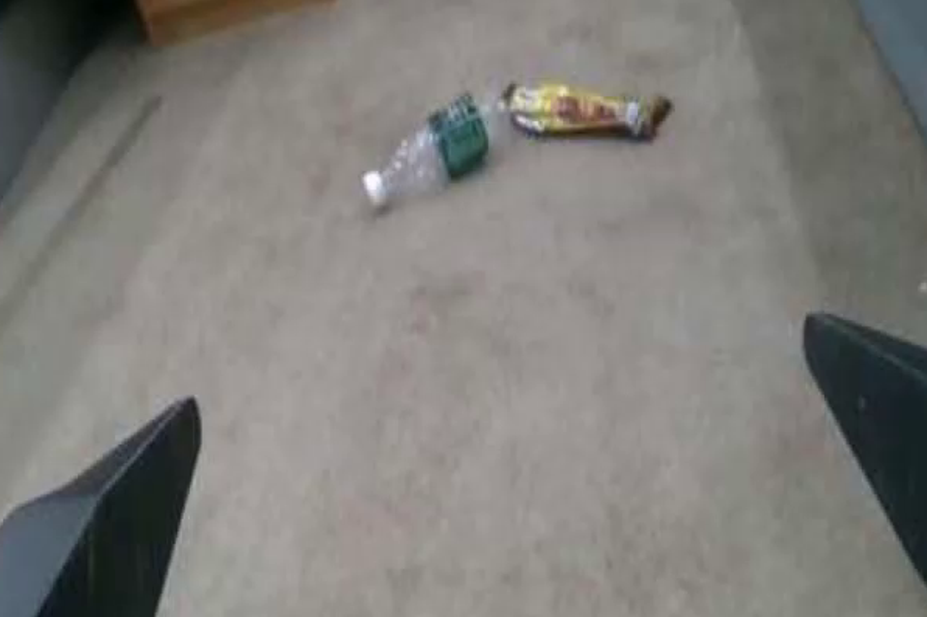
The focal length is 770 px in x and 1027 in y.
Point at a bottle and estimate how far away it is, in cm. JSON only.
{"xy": [464, 131], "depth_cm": 86.1}
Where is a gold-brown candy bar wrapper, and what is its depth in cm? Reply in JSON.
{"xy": [546, 108], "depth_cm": 90.3}
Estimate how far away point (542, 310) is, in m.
0.702
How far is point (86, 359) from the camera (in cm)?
85.7
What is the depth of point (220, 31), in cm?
149.1
